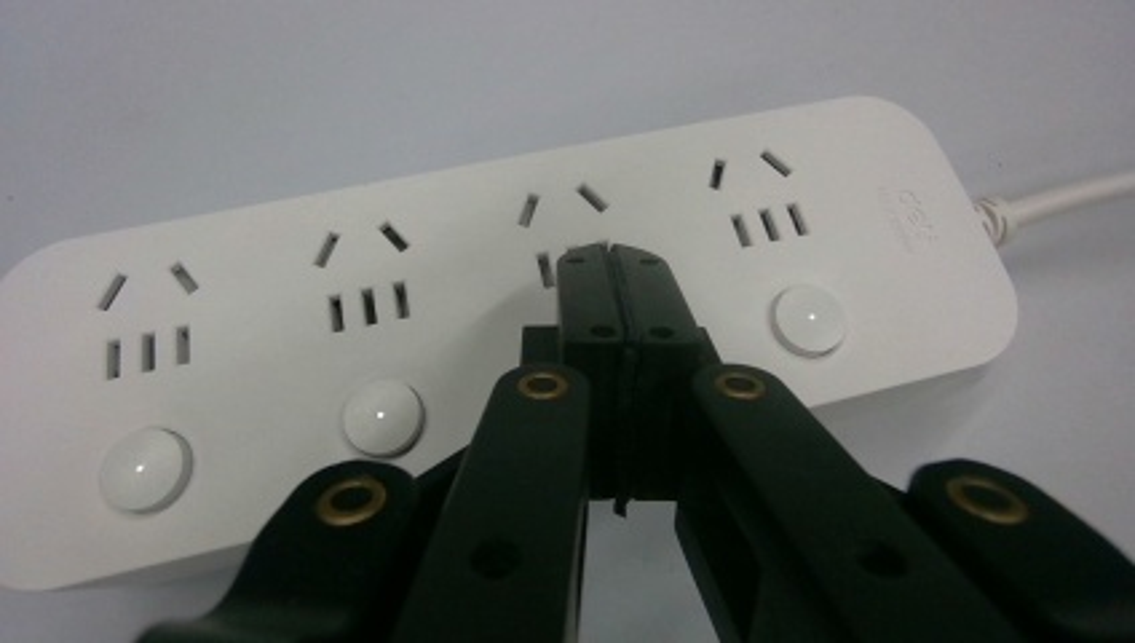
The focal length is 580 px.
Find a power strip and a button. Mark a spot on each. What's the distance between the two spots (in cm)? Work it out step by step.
Power strip: at (258, 341), depth ≈ 11.2 cm
Button: at (809, 328), depth ≈ 11.5 cm
Gap across the image ≈ 10.8 cm
Depth gap = 11.5 - 11.2 = 0.3 cm
Total distance = sqrt(gap across the image^2 + depth gap^2) = sqrt(10.8^2 + 0.3^2) = 10.8 cm
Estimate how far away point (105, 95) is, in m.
0.17
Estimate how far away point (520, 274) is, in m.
0.12
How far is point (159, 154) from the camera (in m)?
0.16
